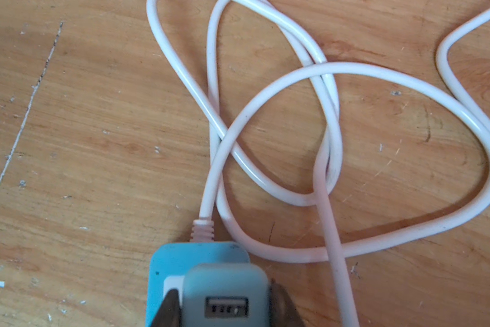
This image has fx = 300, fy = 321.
### Does the blue power strip seen at (169,262) fail to be nearer the lens than the grey-blue USB charger seen at (225,318)?
yes

### Consider two claims. First: the blue power strip seen at (169,262) is farther from the lens than the grey-blue USB charger seen at (225,318). Second: the grey-blue USB charger seen at (225,318) is farther from the lens than the blue power strip seen at (169,262). Which one is correct, the first claim or the second claim?
the first claim

### Say the blue power strip seen at (169,262) is blown leftward. Does it drift toward the edge or the middle of the image?
the edge

### Which side edge of the image is the blue power strip seen at (169,262) not close to, left or right?
right

